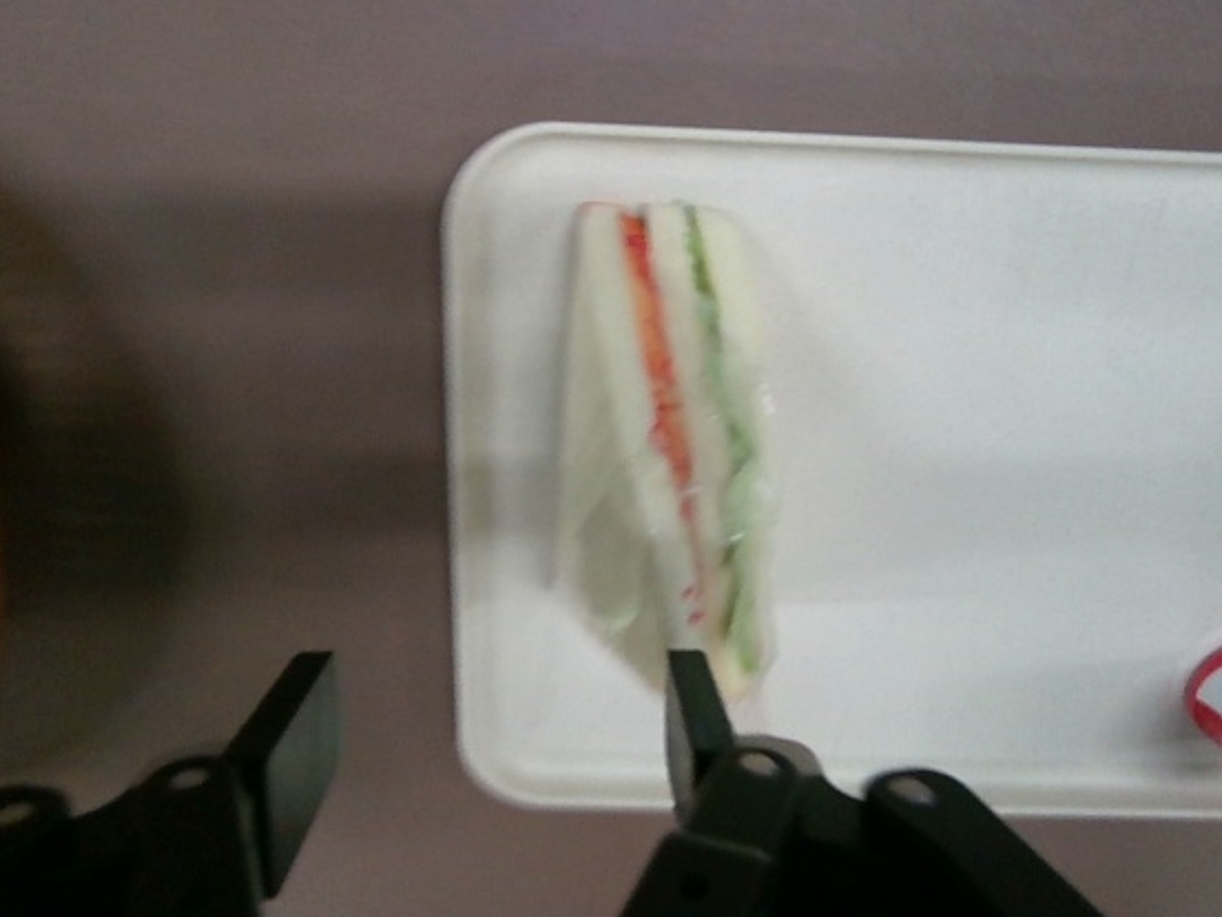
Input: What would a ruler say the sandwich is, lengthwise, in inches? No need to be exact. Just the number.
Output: 6
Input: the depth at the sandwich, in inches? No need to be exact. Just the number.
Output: 10
